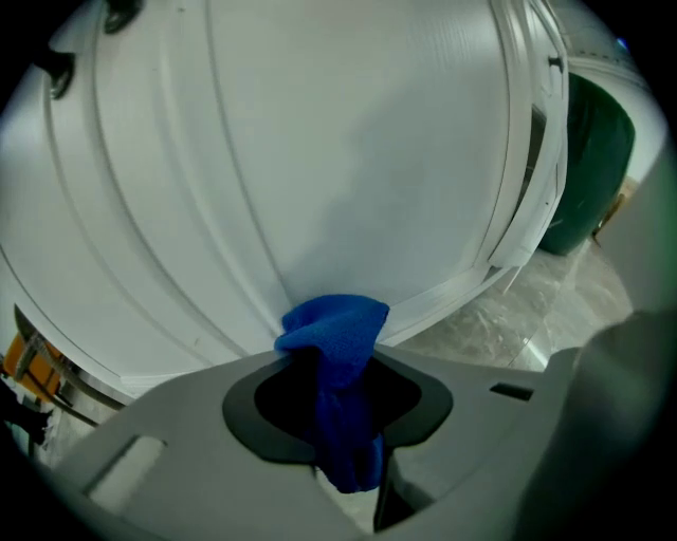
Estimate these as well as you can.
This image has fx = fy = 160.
**how far is the spot at (292,246) from the white cabinet door @ (317,160) in real life
Use inches. Number only.**
1.5

**how far away is the spot at (412,153) from the camera in this shot
Use inches. Number only.**
2.5

**please estimate depth for the blue cloth @ (333,336)
Use inches. Number only.**
2.8

**distance camera the white cabinet door @ (317,160)
Use inches. Number only.**
2.2

